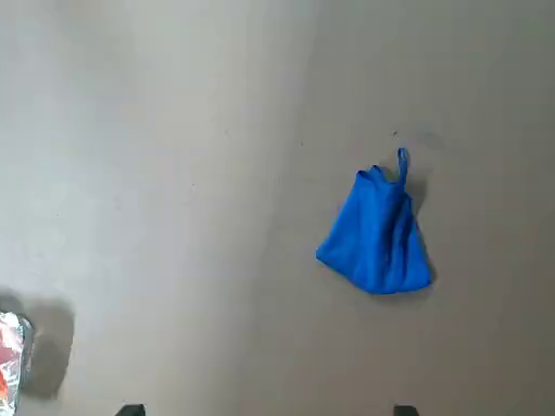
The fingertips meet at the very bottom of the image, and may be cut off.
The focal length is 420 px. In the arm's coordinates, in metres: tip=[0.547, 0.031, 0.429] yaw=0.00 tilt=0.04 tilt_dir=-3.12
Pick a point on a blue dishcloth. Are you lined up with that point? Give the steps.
Blue dishcloth: at (373, 247)
Going straight down, the gripper lands at: (303, 266)
Offset right in the image ~ 0.092 m
Offset up in the image ~ 0.026 m
Image right, in the arm's axes = (cos(yaw), sin(yaw)) = (cos(0.00), sin(0.00)) = (1.000, 0.000)
Image up, in the arm's axes = (-sin(yaw), cos(yaw)) = (0.000, 1.000)
Move = offset right * image right + offset up * image up = 0.092 * (1.000, 0.000) + 0.026 * (0.000, 1.000) = (0.092, 0.026) m
New position = tip + move = (0.547, 0.031) + (0.092, 0.026) = (0.639, 0.057) m
Length of the move = sqrt(0.092**2 + 0.026**2) = 0.096 m
Lined up (within 0.02 m)? 0.096 >= 0.02, so no
